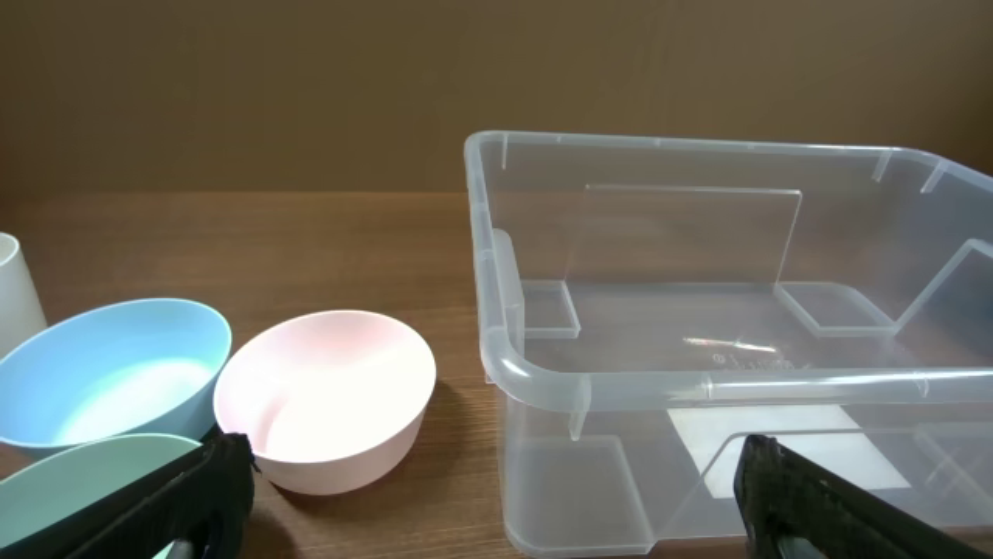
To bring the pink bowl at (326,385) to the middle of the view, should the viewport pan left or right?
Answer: Left
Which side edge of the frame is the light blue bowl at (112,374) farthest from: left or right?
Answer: Right
